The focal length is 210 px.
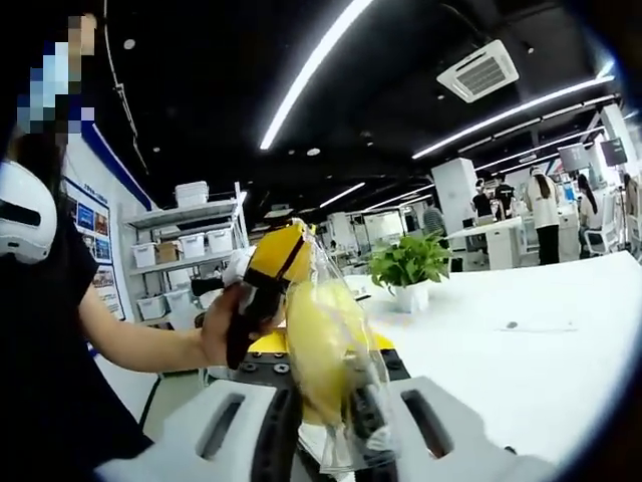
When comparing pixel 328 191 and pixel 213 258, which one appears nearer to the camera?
pixel 213 258

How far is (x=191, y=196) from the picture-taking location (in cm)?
210.0

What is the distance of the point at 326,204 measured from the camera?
217.28 inches

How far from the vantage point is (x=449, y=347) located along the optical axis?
45.2cm

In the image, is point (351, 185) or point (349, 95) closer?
point (349, 95)

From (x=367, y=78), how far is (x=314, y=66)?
0.78 m

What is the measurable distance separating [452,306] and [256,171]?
12.909 feet

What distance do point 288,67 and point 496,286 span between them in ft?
8.01

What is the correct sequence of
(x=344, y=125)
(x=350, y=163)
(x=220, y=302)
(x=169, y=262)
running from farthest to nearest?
1. (x=350, y=163)
2. (x=344, y=125)
3. (x=169, y=262)
4. (x=220, y=302)

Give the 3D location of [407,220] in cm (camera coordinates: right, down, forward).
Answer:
(222.3, -43.3, 520.4)

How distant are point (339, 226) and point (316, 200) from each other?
36.27 inches

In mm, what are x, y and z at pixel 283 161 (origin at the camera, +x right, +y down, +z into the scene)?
(-727, -1406, 3704)

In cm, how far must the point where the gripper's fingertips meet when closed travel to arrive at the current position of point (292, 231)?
6.7

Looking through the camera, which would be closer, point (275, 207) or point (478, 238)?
point (478, 238)

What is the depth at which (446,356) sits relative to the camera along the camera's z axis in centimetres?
41.8

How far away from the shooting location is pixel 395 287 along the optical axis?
820mm

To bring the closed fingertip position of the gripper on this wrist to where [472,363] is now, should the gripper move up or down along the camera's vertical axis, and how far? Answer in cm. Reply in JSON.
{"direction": "down", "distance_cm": 25.0}

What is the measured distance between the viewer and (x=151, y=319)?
152.4 centimetres

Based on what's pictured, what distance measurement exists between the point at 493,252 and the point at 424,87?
8.101ft

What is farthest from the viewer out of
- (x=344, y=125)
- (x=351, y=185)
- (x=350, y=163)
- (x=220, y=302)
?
(x=351, y=185)

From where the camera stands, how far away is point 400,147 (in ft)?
12.68

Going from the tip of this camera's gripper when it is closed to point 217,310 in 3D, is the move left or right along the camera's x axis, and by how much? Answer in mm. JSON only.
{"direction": "left", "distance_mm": 132}

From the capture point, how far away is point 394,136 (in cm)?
340.6

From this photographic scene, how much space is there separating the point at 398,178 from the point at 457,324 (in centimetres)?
513.7

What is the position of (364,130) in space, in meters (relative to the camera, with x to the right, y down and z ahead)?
(0.692, -1.762, 3.123)

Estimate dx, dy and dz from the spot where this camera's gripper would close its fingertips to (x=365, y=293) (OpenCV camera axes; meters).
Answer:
(0.252, 0.292, 1.116)

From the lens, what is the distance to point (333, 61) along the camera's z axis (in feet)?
5.27
